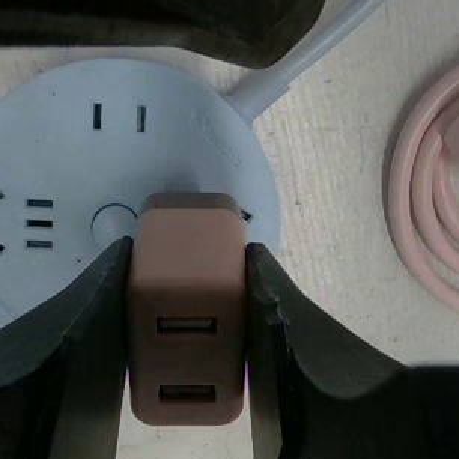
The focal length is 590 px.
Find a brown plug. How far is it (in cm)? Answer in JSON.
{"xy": [187, 279], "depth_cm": 11.9}
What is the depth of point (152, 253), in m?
0.13
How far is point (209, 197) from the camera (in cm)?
15.2
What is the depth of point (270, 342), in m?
0.09
